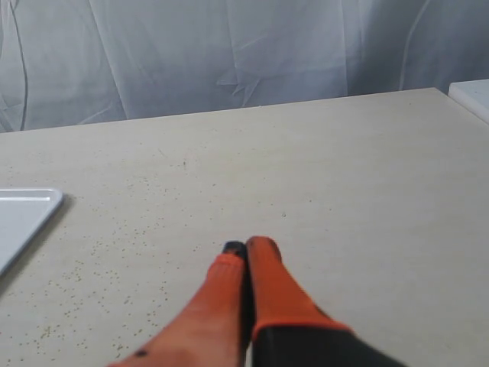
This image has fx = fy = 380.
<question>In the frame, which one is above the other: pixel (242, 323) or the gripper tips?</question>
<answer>The gripper tips</answer>
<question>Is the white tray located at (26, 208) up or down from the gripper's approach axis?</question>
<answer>Down</answer>
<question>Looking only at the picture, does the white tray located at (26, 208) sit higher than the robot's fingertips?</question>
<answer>Yes</answer>
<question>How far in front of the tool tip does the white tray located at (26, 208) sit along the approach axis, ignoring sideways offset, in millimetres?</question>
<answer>296 mm</answer>
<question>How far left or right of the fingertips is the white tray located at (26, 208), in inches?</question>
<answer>Left: 9.8 in</answer>
